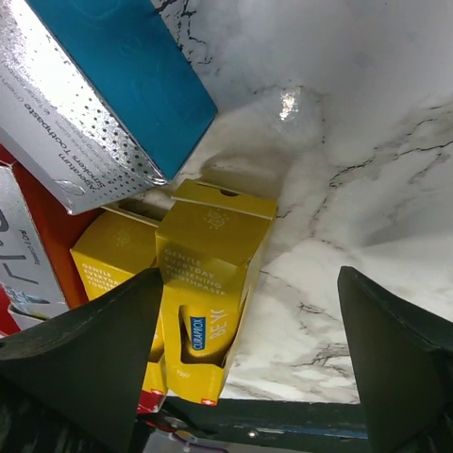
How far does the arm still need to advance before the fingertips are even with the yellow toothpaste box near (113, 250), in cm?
~1.6 centimeters.
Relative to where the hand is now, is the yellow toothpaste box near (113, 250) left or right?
Left.
